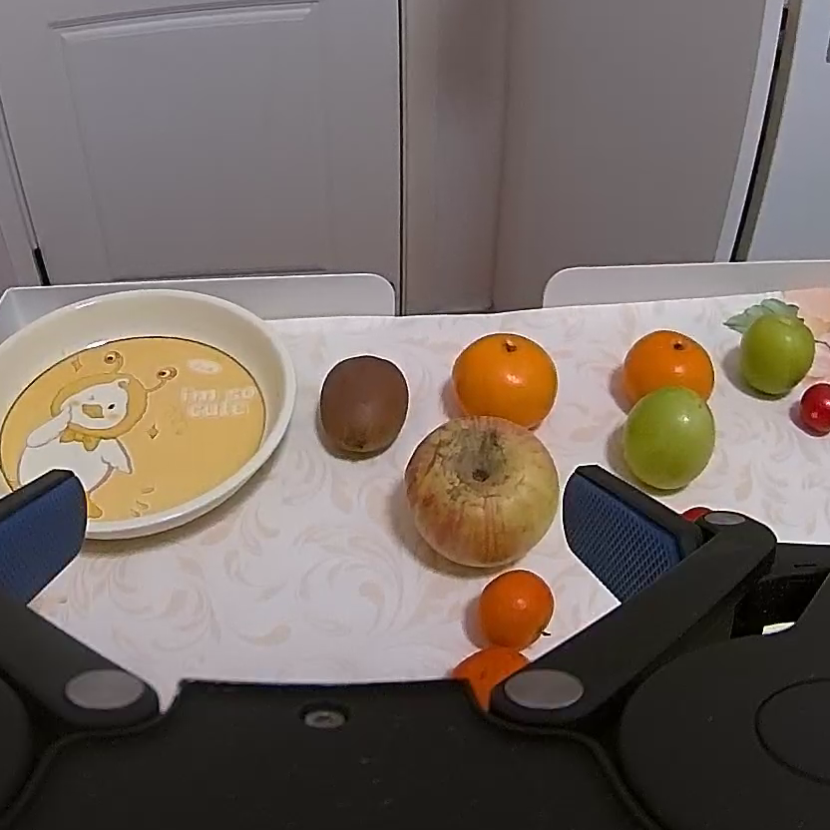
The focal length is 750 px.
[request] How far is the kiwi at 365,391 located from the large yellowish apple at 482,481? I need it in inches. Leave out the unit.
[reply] 4.2
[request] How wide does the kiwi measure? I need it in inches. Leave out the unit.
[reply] 1.9
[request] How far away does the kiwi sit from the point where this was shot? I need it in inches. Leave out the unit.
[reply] 16.4
